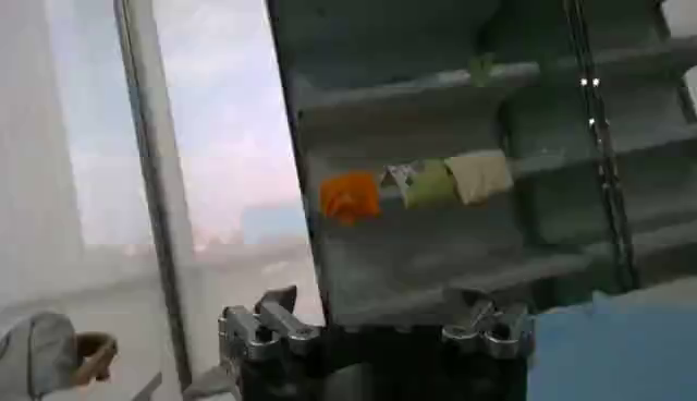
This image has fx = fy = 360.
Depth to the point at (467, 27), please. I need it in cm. Approximately 159.9 centimeters.
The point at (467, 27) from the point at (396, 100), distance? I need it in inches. Approximately 25.2 inches.
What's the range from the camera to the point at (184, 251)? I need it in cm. Approximately 166.4 centimeters.
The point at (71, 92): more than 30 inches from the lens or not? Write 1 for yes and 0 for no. 1
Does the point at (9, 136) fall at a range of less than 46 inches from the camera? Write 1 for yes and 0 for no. 0
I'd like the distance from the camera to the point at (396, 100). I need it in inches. Approximately 50.4 inches.
